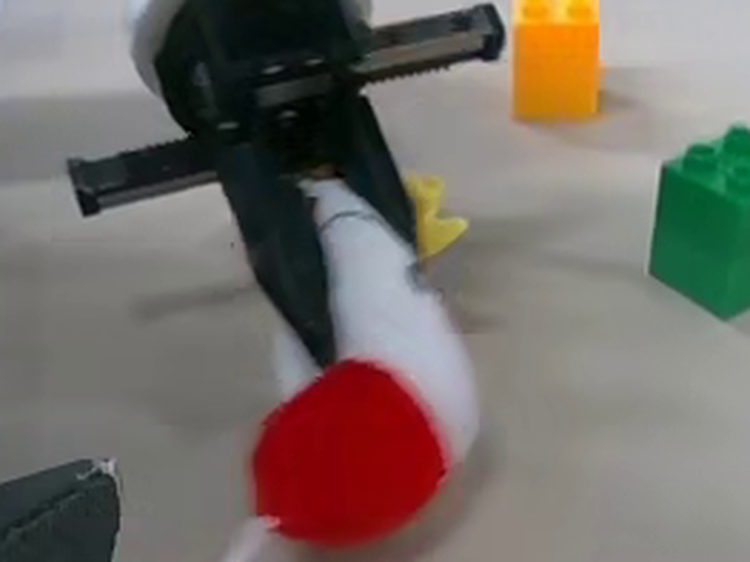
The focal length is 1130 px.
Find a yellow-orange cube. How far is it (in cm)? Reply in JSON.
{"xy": [551, 15], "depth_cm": 38.7}
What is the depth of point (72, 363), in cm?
30.5
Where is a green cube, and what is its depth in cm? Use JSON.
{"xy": [737, 201], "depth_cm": 28.9}
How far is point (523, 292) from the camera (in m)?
0.321
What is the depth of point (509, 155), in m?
0.386
